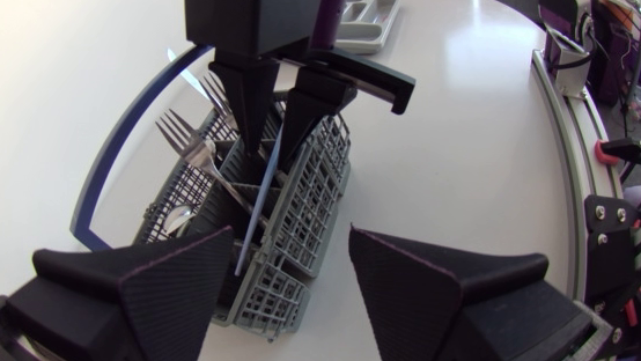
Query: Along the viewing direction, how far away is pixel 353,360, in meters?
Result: 0.201
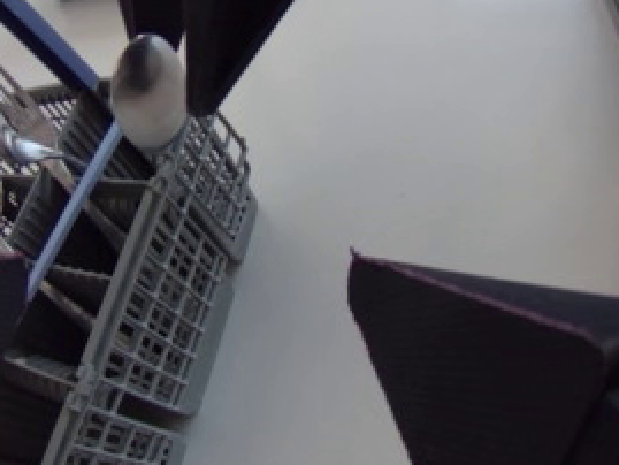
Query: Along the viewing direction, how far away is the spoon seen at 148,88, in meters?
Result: 0.179
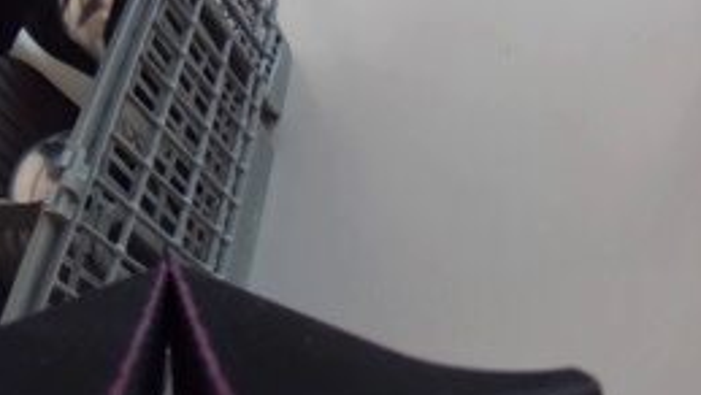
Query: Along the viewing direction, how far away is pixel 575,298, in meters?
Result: 0.213
